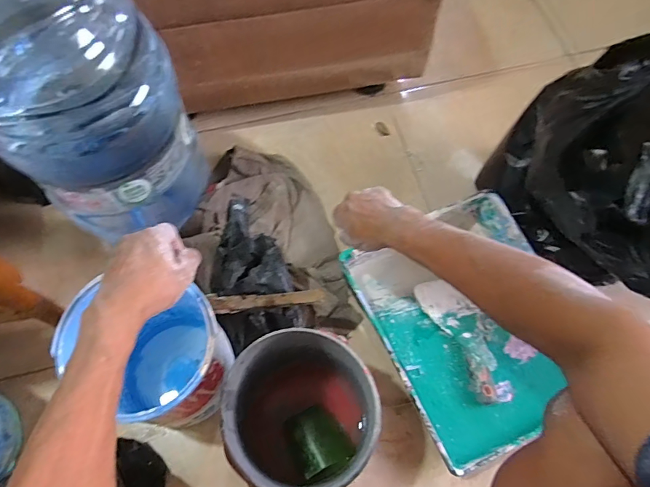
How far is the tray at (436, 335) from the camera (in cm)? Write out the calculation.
Edge pixels: (429, 215), (542, 427)
Actual size ≈ 36.8 cm
Apparent size = √((542 - 429)² + (427 - 215)²) = 240 px
Focal length ≈ 420 px
Depth = focal length · actual size / apparent size = 420 · 36.8 / 240 = 64.4 cm
